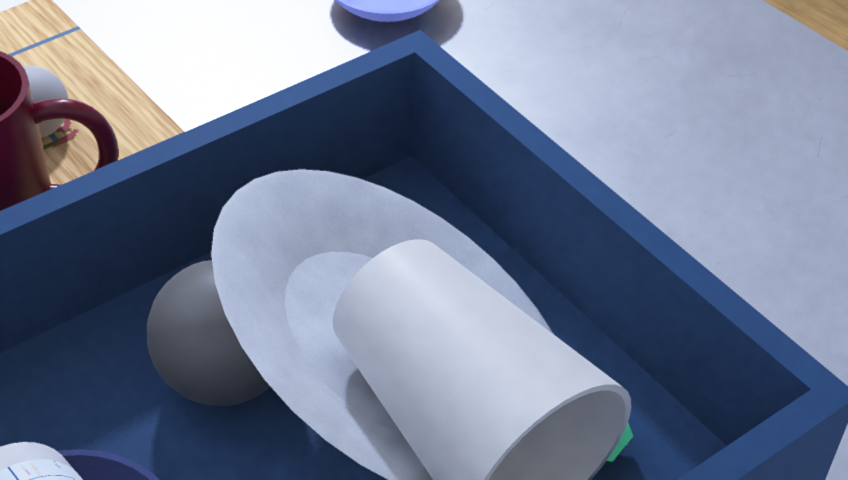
Prompt: Could you estimate how far the cup at pixel x=475, y=373 is from the camera?
Response: Approx. 52.9 cm

Prompt: please estimate depth for the spot at x=538, y=391
Response: Approx. 51.7 cm

Prompt: distance the spot at x=282, y=337 and the cup at pixel x=475, y=373
Response: Approx. 9.7 cm

Prompt: Checking: how far is the spot at x=55, y=294 from my camera right now?
Response: Approx. 67.3 cm

Prompt: Please give distance of the spot at x=464, y=258 from the spot at x=446, y=353.
Response: Approx. 16.4 cm

